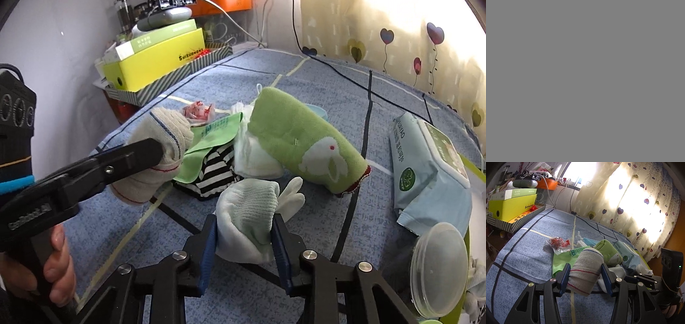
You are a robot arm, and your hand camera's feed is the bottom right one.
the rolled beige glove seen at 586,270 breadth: 4.1 centimeters
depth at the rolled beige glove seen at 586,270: 10.0 centimeters
